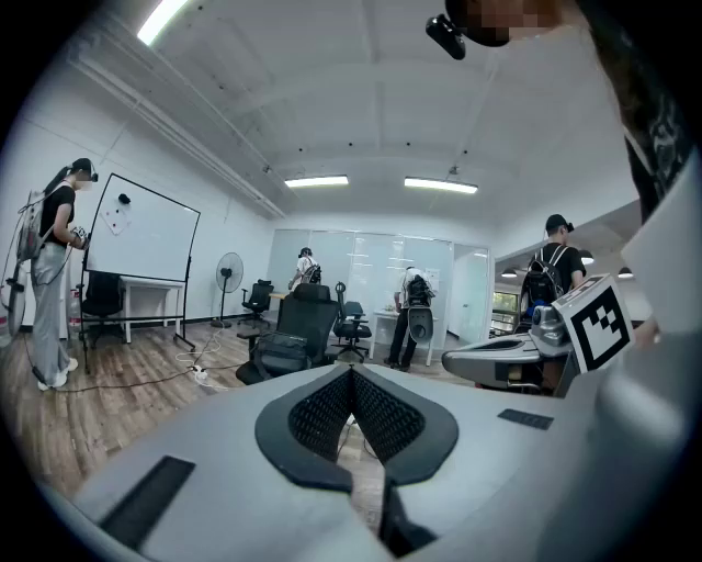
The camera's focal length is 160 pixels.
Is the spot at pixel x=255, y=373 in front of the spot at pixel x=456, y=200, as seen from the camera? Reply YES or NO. YES.
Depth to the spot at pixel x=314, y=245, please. 4.05 meters.
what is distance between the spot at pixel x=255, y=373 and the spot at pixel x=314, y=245 3.55 meters.
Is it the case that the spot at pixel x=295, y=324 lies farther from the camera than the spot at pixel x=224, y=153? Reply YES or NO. NO.
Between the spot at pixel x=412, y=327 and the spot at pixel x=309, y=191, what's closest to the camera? The spot at pixel x=412, y=327.
